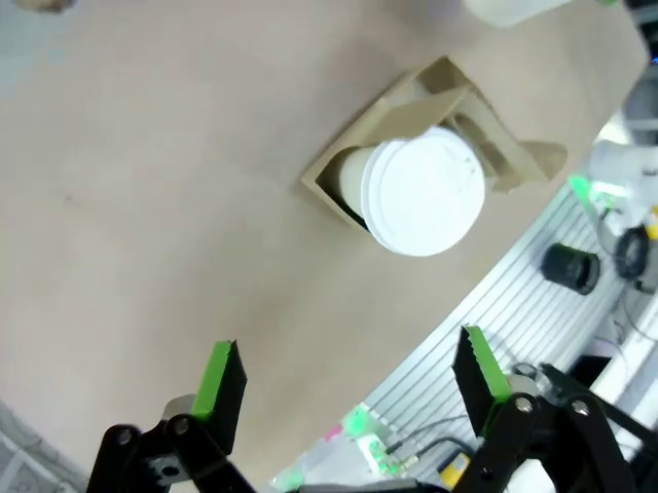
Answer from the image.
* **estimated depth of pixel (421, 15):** 379 millimetres.
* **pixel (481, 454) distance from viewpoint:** 71 millimetres.
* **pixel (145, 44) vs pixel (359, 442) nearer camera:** Pixel (145, 44).
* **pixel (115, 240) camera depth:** 364 millimetres.
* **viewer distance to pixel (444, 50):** 395 millimetres.
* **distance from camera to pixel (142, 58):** 330 millimetres.
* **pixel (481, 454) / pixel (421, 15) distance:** 460 millimetres.
